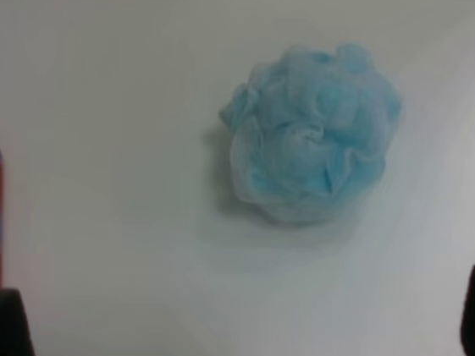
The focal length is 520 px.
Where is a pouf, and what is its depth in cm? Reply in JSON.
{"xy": [312, 145], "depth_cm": 33.1}
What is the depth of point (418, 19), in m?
0.525
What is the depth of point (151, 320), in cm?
37.4
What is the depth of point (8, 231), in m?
0.418
